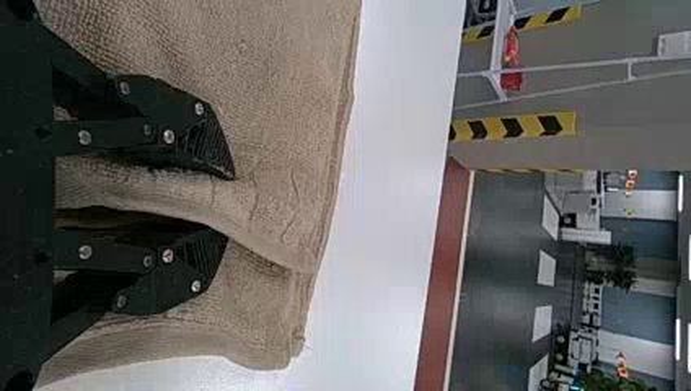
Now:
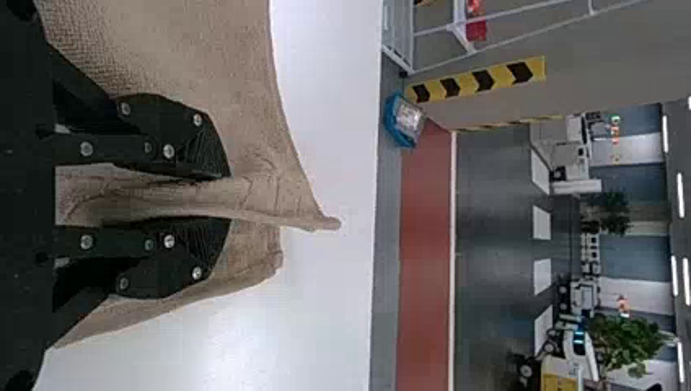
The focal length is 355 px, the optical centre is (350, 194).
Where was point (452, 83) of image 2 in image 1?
[480, 126]
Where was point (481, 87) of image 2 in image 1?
[509, 133]
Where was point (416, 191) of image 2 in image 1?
hidden
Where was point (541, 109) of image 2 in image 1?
[565, 162]
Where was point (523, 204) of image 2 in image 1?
[531, 248]
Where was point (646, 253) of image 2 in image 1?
[650, 311]
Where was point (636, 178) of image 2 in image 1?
[646, 234]
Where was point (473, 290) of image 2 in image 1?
[473, 332]
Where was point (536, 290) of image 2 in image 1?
[535, 337]
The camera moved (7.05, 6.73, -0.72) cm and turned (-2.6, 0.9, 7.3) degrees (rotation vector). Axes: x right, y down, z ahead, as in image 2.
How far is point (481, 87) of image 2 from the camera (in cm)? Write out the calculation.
In image 1: (509, 133)
Lens distortion: small
Corrected for the turn = (509, 133) rotated by (2.6, -0.9, -7.3) degrees = (494, 97)
Shift in x = 494 - 481 = 13 px
Pixels from centre = 494 - 350 = 144 px
Depth = (focal length × move right - pixels from centre × move ahead) / shift = (355 × 7.05 - 144 × (-0.72)) / 13 = (2502.75 - (-103.68)) / 13 = 2606.43 / 13 = 200.5 cm
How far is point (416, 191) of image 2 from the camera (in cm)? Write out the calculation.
In image 1: hidden, so can't triangulate
Depth by eye ≈ 245.6 cm
